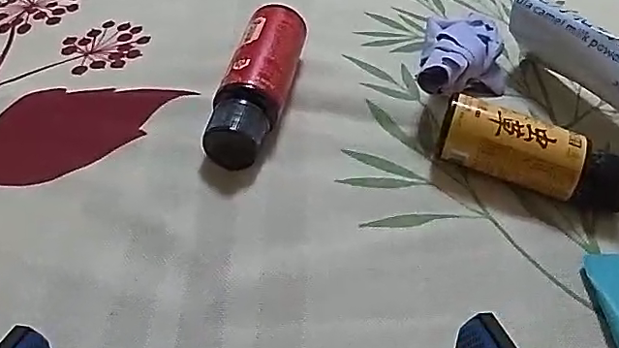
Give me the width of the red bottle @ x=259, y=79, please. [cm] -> ~2.3cm
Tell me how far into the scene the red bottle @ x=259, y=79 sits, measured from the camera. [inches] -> ~7.8in
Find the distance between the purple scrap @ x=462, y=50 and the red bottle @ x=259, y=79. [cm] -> ~7.9cm
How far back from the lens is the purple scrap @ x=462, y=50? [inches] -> ~8.3in
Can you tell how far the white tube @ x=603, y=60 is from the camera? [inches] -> ~7.6in
